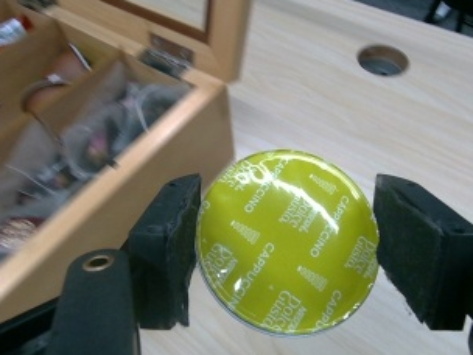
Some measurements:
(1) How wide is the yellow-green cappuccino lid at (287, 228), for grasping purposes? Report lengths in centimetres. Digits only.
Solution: 4.5
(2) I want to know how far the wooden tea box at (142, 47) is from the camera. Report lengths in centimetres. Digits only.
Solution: 22.4
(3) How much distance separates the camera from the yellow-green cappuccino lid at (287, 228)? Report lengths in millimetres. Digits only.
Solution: 83
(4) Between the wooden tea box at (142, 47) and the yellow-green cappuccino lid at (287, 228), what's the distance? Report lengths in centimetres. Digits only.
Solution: 19.1
